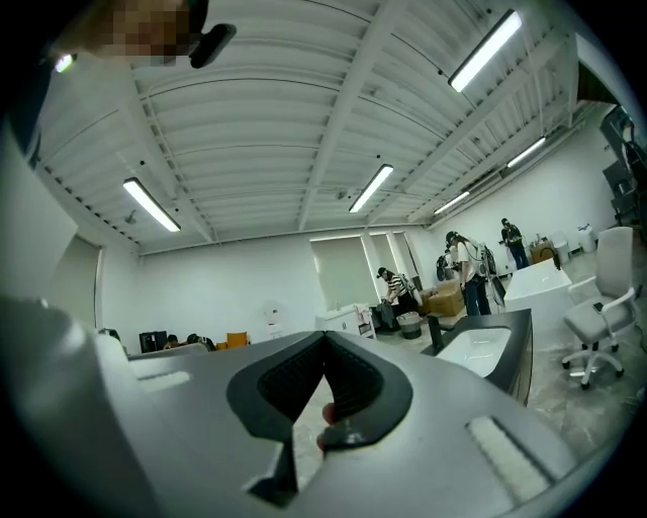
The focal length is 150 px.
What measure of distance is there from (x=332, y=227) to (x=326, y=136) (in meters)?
2.266

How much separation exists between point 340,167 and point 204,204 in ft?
7.026

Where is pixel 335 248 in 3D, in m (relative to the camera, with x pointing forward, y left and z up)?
(3.750, -0.221, 0.181)

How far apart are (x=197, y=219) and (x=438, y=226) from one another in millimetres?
6745

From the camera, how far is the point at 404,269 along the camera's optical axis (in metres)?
4.197

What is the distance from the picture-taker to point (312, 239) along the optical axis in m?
3.603

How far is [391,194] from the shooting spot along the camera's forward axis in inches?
118.09

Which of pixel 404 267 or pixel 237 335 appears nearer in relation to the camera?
pixel 237 335

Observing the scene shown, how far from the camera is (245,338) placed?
232.4 cm

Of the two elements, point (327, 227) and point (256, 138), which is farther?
point (327, 227)

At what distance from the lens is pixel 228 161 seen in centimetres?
142.9

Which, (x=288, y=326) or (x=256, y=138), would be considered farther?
(x=288, y=326)

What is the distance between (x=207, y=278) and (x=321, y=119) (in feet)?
10.656

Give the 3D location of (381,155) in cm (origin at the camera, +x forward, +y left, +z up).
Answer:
(192.4, -81.3, 147.6)

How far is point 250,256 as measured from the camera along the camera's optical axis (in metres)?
2.973

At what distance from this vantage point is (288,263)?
3197mm

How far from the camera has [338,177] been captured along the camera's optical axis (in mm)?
2237
